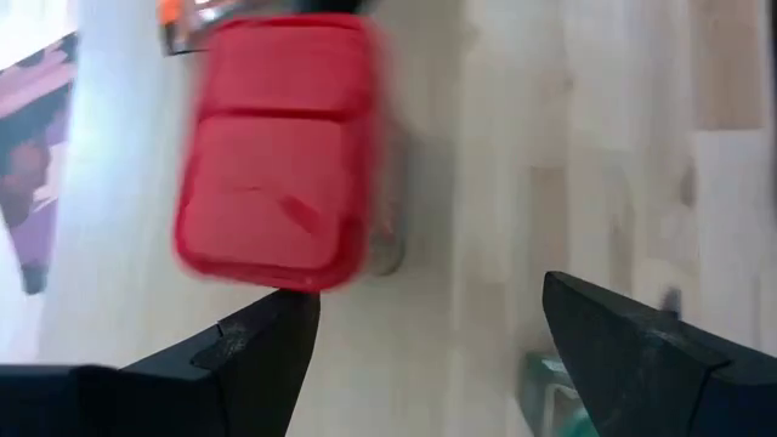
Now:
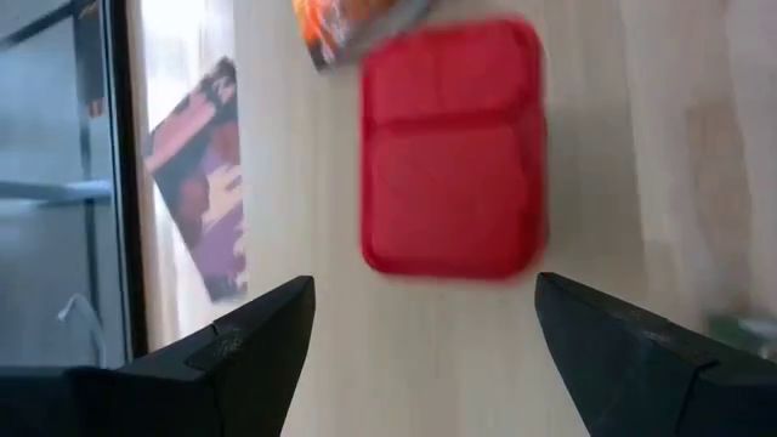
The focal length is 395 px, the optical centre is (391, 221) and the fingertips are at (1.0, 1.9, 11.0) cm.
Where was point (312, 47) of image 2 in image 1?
[166, 28]
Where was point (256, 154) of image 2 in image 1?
[87, 135]
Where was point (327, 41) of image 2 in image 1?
[182, 23]
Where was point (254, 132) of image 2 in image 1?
[89, 110]
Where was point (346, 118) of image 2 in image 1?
[188, 106]
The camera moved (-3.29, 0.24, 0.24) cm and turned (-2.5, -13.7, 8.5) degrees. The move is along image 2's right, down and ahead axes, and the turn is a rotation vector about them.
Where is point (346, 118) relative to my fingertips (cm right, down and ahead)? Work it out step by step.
Match in image 1: (188, 106)
Lens distortion: small
Corrected for the turn = (188, 106) rotated by (2.5, 13.7, -8.5) degrees = (280, 121)
Disparity in x = 280 - 346 = -66 px
Pixels from centre = 280 - 391 = -111 px
Depth = (focal length * move right - pixels from centre * move ahead) / disparity = (395 * (-3.29) - (-111) * 0.24) / (-66) = (-1299.55 - (-26.64)) / (-66) = -1272.91 / (-66) = 19.3 cm
Right of the camera = (x - centre x) * depth / focal length = (346 - 391) * 19.3 / 395 = -2.2 cm
Down from the camera = (y - centre y) * depth / focal length = (118 - 221) * 19.3 / 395 = -5.0 cm
Offset = (right, down, depth) - fingertips = (-2.2, -5.0, 19.3) - (1.0, 1.9, 11.0) = (-3.2, -6.9, 8.3) cm
If I closed now, would that point be between the fingertips? no
